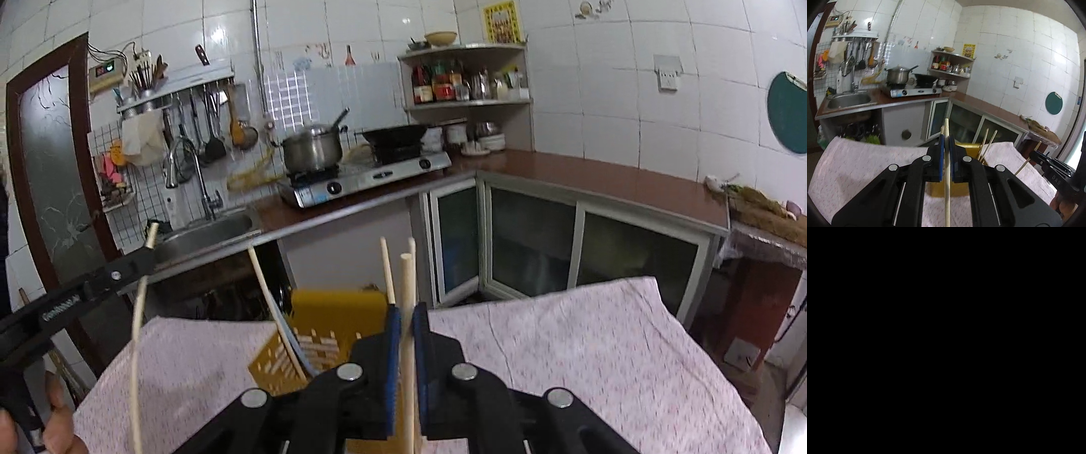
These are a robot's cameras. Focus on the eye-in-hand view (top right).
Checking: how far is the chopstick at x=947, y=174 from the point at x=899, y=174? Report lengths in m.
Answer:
Around 0.056 m.
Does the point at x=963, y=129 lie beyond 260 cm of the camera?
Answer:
no
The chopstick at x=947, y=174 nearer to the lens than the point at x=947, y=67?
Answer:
yes
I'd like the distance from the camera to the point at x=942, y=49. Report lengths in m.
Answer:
Roughly 1.587 m from the viewpoint.
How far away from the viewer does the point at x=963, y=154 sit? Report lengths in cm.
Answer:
Depth: 8.6 cm.
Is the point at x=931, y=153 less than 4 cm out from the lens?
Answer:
no
